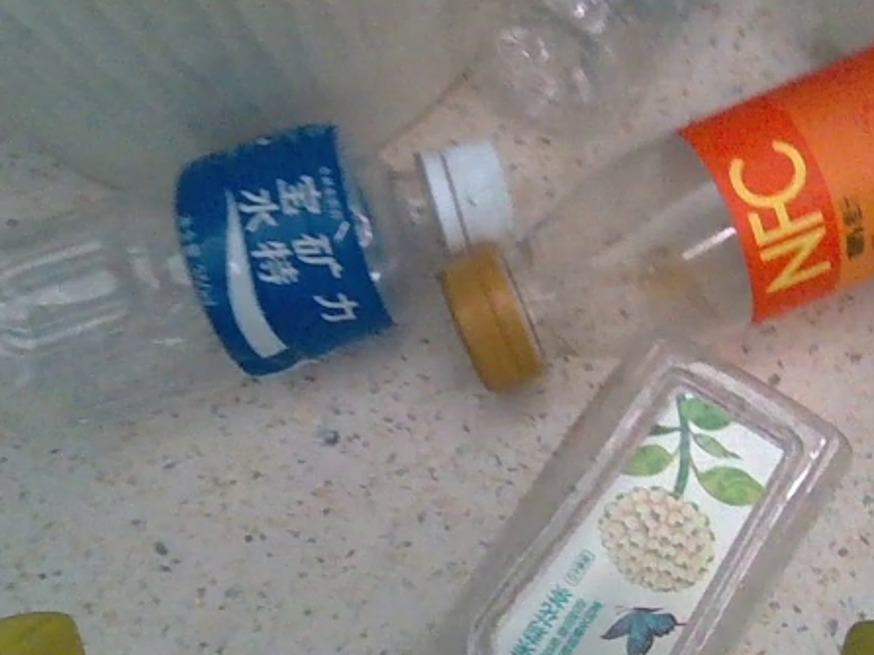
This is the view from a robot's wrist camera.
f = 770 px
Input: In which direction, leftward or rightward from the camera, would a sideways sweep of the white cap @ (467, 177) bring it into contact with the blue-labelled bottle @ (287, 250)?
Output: leftward
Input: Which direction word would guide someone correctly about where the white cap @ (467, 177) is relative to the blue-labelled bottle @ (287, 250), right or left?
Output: right
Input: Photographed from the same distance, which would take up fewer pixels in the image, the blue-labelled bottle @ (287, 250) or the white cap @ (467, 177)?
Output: the white cap
